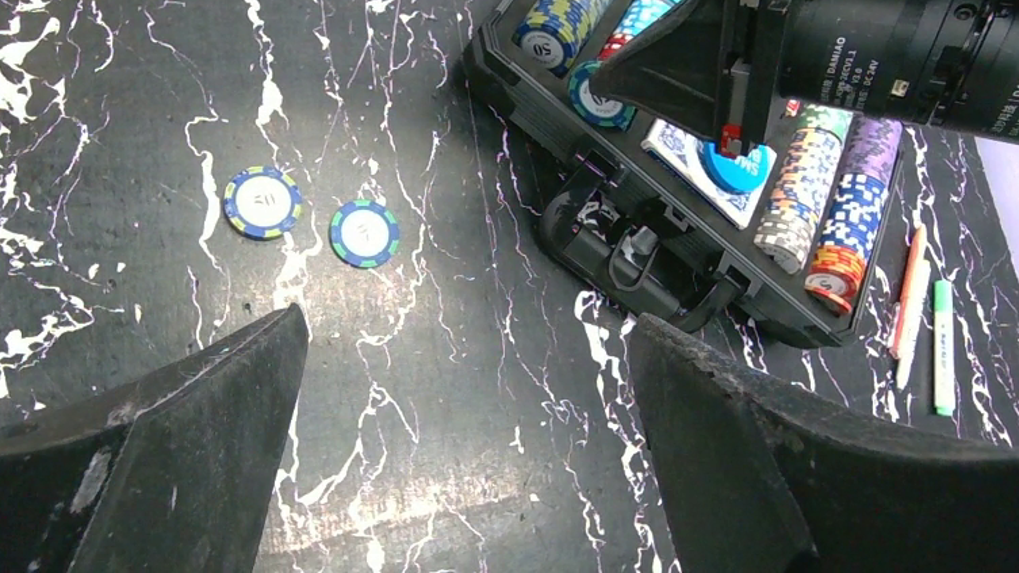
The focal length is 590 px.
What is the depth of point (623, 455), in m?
0.375
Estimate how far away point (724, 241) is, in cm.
37.5
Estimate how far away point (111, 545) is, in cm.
7.0
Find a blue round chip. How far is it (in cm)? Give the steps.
Location: (366, 226)
Edge pixels: (330, 233), (399, 233)
Apparent size = 399 − 330 = 69 px
True size ≈ 3.9 cm
Depth = focal length × true size / apparent size = 590 × 3.9 / 69 = 33.3 cm
